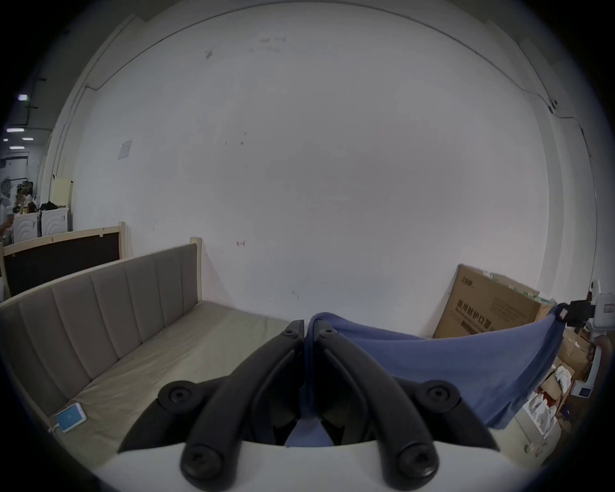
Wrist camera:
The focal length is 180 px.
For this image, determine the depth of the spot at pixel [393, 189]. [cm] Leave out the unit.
83.0
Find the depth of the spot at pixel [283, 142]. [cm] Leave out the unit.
84.0
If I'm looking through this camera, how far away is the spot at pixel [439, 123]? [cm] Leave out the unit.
73.0
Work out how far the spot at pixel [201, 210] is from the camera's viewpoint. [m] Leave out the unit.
0.930
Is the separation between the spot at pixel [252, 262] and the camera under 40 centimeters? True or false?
False.
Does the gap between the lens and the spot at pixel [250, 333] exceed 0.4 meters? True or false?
True.
